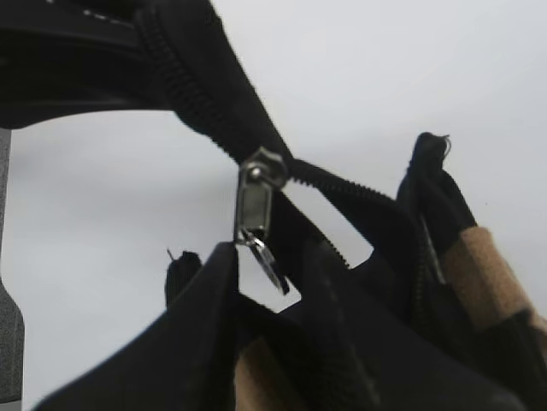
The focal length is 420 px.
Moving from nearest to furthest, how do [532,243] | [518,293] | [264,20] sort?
[518,293] → [532,243] → [264,20]

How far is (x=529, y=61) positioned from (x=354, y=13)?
170 mm

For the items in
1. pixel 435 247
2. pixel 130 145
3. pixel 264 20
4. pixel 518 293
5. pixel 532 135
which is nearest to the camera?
pixel 518 293

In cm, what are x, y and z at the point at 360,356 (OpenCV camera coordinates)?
(1.4, 2.7, 6.8)

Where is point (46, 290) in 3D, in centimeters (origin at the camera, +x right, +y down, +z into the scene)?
(-18.3, 8.0, 33.7)

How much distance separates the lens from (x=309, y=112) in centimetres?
37.9

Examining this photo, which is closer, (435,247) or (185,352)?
(185,352)

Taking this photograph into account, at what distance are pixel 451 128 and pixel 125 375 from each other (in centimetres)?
33.7

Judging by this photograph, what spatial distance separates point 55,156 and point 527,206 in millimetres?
408

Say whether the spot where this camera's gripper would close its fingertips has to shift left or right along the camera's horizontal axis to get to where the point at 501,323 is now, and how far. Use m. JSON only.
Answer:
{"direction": "right", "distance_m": 0.059}

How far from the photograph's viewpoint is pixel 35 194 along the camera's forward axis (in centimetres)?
38.9

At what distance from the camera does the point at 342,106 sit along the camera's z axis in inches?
14.81

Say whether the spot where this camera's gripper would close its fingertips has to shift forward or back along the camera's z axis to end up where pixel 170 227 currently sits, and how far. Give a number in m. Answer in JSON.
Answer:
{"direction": "forward", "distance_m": 0.226}

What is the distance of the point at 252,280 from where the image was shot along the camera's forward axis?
30.8 centimetres

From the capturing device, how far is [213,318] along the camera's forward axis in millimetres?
81

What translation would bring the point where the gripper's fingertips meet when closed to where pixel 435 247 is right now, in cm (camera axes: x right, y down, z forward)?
(5.0, -0.8, 0.6)

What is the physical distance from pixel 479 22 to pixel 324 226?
253mm

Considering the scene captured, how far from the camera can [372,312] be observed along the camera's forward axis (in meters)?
0.08

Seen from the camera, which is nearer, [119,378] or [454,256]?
[119,378]

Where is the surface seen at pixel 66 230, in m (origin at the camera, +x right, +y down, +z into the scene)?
(-0.180, 0.035, 0.363)

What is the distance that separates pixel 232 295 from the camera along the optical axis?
103 mm

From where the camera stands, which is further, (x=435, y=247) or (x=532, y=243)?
(x=532, y=243)

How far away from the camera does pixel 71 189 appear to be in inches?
15.14

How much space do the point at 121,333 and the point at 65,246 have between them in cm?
9.8

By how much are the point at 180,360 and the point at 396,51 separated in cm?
38.7

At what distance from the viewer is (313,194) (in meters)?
0.33

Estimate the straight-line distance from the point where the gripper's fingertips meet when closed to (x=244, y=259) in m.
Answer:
0.20
